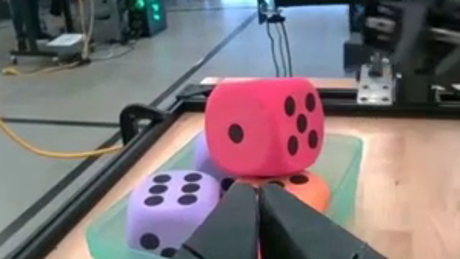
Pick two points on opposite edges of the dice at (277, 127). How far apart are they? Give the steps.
True size ≈ 10.3 cm
Edges: (205, 127), (323, 127)
Apparent size = 323 - 205 = 118 px
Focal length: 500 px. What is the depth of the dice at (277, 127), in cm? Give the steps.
Distance = focal length * true size / apparent size = 500 * 10.3 / 118 = 43.6 cm
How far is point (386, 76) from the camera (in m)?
0.814
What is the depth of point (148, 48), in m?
4.553
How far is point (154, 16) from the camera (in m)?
4.913
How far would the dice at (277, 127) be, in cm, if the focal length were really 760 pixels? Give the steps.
Distance = focal length * true size / apparent size = 760 * 10.3 / 118 = 66.3 cm
